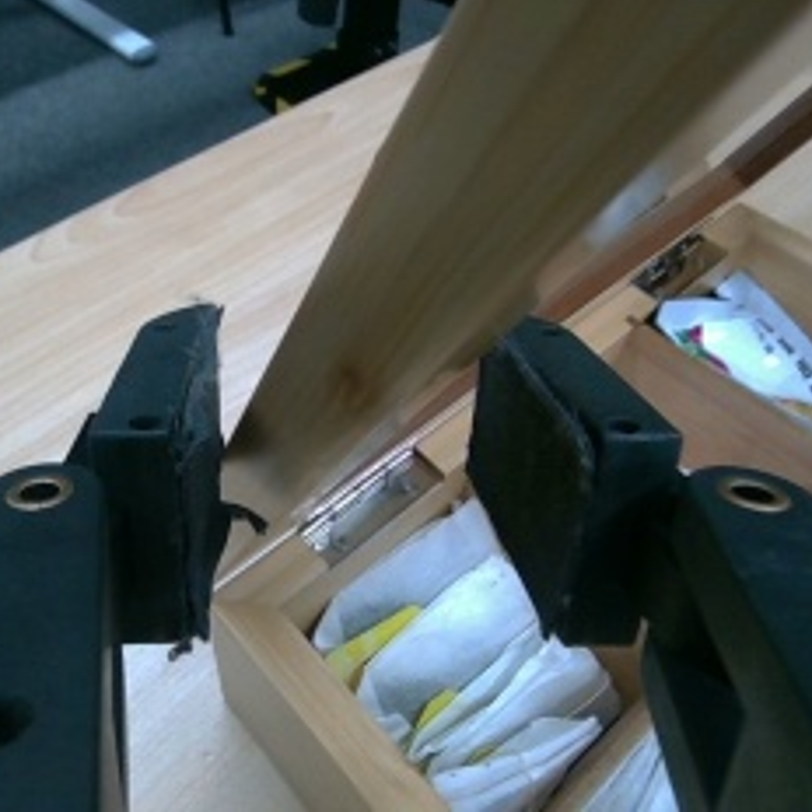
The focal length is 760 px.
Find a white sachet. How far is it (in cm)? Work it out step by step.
Pixel: (407, 579)
Endpoints: (385, 558), (418, 603)
Apparent size = sqrt((418 - 385)^2 + (603 - 558)^2) = 56 px
Real size: about 1.5 cm
Distance = focal length * real size / apparent size = 760 * 1.5 / 56 = 20.4 cm
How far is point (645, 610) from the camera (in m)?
0.08
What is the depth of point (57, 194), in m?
1.42
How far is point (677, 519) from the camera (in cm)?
7.4
